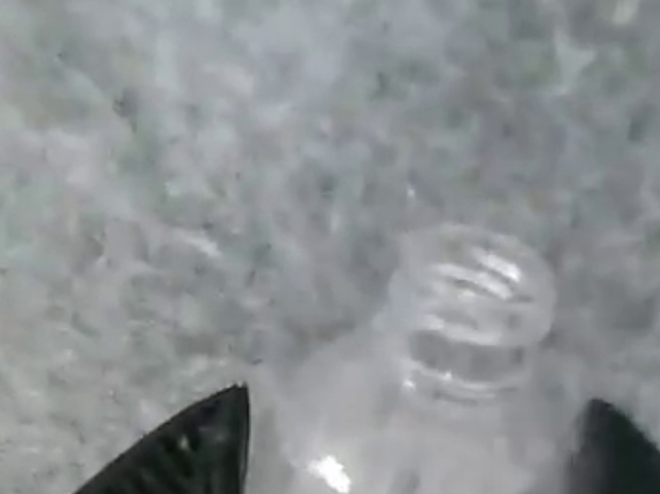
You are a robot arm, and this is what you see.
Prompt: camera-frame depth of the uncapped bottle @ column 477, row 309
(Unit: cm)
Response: 12.2 centimetres

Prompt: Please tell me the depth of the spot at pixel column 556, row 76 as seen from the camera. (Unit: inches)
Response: 4.4 inches

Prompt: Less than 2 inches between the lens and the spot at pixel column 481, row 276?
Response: no

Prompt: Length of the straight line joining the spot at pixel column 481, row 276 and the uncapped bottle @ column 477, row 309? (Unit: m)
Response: 0.005 metres

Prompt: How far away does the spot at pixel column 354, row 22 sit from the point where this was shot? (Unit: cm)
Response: 11.1 centimetres

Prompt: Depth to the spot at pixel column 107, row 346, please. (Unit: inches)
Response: 5.4 inches

